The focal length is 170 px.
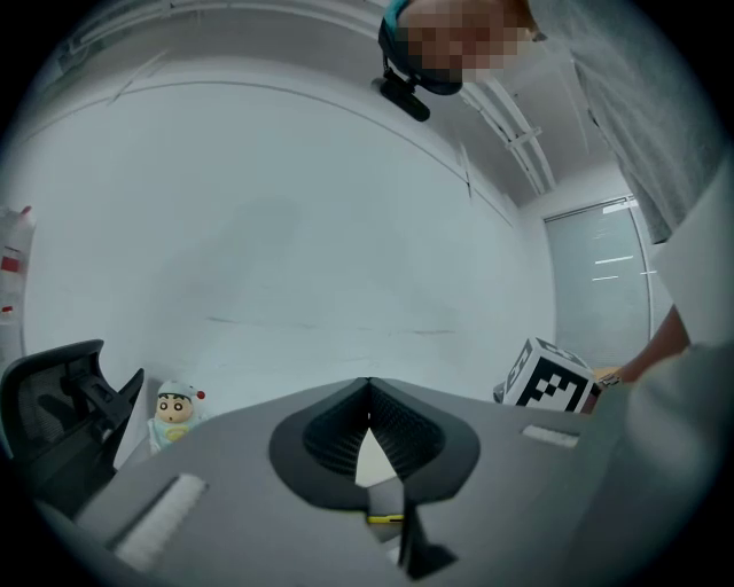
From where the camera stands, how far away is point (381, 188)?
707 mm

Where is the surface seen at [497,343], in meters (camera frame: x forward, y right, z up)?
(1.069, 0.967, -0.377)

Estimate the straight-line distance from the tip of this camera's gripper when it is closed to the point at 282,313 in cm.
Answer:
46.1

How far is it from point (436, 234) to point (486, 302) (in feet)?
1.992

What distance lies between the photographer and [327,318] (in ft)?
1.809

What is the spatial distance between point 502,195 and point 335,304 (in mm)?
2269

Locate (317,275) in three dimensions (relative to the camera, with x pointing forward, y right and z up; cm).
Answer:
(55.0, -15.9, 5.5)

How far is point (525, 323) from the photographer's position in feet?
4.762

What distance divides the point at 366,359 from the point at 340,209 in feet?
1.847

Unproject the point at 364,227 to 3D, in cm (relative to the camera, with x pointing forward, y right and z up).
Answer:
(64.6, -0.7, 25.2)

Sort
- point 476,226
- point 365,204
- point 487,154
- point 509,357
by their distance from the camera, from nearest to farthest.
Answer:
point 365,204 < point 476,226 < point 509,357 < point 487,154

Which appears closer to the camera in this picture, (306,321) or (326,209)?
(306,321)

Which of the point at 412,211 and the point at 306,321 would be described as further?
the point at 412,211

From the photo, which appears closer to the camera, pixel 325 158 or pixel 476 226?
pixel 325 158

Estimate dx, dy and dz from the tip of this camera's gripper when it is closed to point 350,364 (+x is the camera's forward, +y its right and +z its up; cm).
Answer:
(45.9, -6.2, -19.4)

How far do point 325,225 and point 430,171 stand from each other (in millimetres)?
807

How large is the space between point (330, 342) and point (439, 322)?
527 millimetres

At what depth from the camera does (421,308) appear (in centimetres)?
73.7

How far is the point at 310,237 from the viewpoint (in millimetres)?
549

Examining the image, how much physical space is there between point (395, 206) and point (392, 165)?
25.9cm

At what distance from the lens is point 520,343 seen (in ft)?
4.362

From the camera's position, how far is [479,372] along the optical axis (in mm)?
940

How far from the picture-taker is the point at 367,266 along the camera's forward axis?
25.07 inches

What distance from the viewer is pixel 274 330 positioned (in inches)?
18.70

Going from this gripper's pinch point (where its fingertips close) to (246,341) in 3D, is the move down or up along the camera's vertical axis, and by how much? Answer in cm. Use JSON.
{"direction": "down", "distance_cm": 8.8}

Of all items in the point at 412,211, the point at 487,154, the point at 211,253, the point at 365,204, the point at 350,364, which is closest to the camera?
the point at 211,253

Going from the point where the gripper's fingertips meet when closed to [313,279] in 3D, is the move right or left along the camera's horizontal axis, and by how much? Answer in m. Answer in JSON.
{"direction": "left", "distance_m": 0.177}
